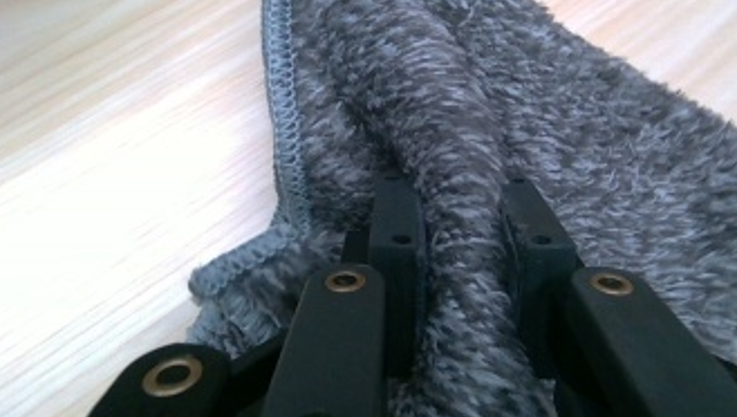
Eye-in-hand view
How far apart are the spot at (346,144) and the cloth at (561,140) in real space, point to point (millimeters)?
55
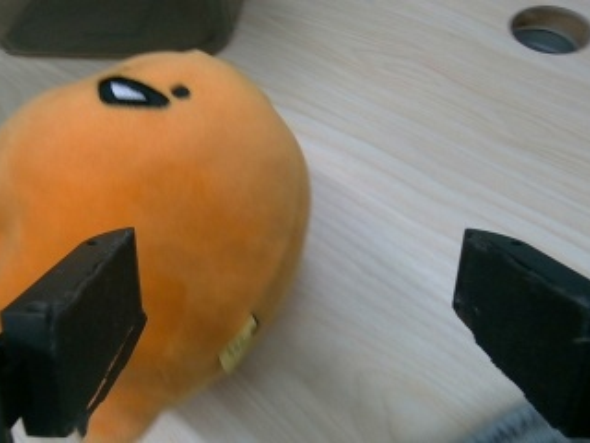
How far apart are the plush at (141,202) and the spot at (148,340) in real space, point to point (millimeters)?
38
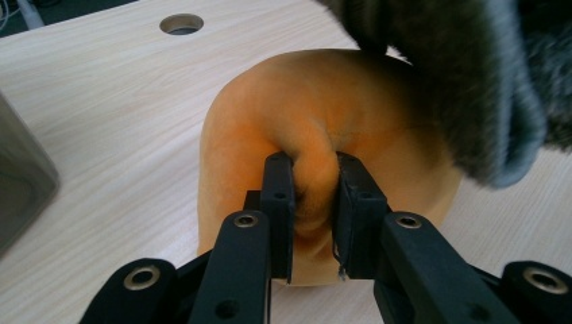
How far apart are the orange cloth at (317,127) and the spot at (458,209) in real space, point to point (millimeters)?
165
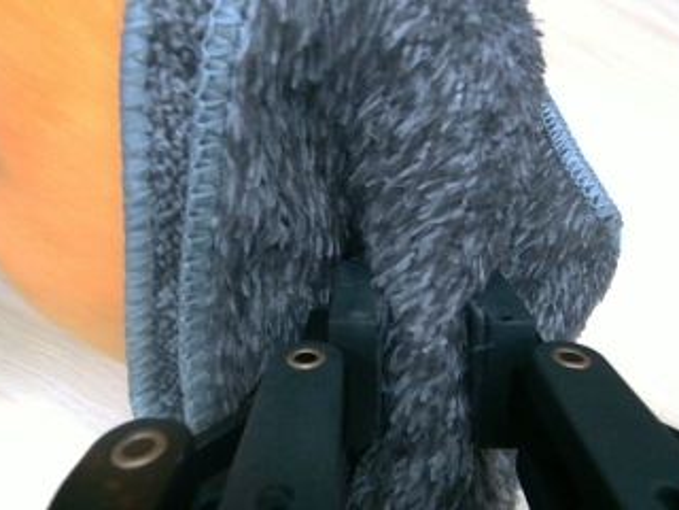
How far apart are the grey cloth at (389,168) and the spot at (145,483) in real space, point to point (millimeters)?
58
